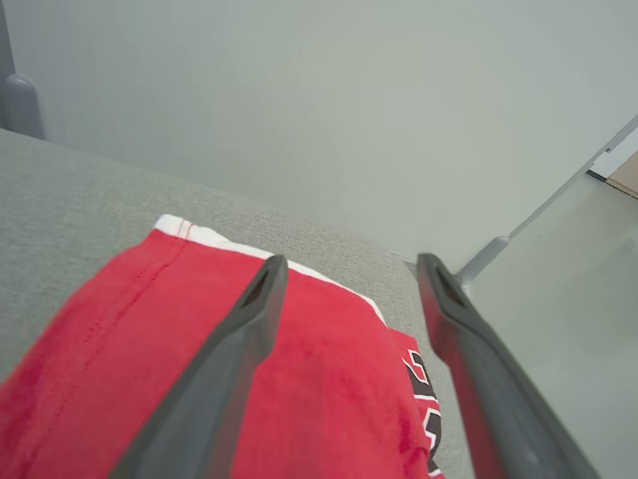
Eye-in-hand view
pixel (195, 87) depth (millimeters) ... 514
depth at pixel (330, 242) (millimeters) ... 336
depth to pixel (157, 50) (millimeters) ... 476
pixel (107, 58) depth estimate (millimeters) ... 483
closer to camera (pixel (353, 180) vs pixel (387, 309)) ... pixel (387, 309)
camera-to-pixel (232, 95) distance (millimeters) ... 523
